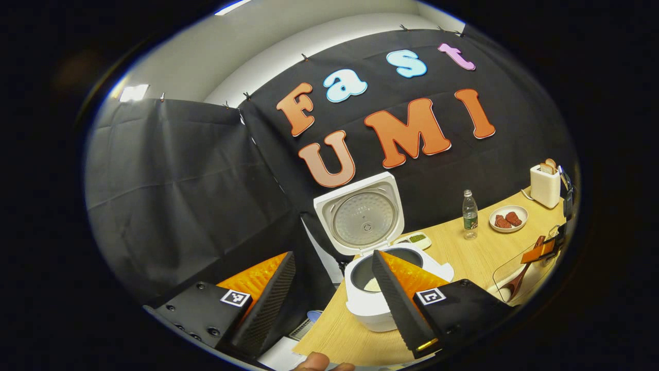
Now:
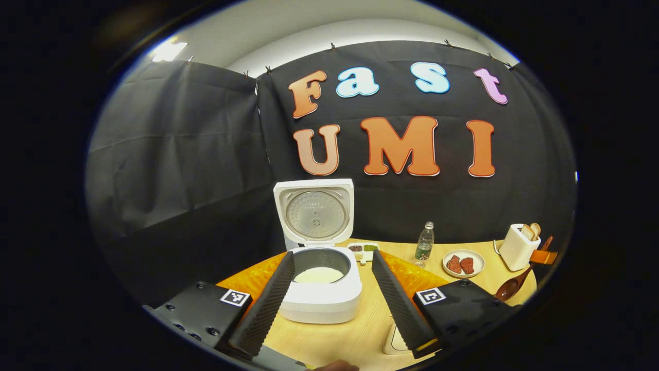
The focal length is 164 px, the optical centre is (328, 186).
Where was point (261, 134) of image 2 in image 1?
[264, 161]
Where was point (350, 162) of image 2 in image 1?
[366, 163]
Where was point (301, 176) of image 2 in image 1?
[323, 192]
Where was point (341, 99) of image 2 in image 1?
[335, 104]
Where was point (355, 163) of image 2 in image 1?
[371, 162]
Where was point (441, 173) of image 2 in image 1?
[453, 145]
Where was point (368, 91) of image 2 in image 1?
[359, 90]
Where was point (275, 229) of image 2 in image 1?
[309, 252]
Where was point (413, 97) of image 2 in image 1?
[401, 84]
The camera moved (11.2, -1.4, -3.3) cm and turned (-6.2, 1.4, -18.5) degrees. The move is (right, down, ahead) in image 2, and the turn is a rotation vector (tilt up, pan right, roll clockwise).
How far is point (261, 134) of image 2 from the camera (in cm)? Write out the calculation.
Match in image 1: (264, 161)
Lens distortion: too large to triangulate
Depth by eye: about 106.0 cm
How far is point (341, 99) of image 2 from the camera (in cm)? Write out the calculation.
Match in image 1: (335, 104)
Lens distortion: too large to triangulate
Depth by eye: about 77.3 cm
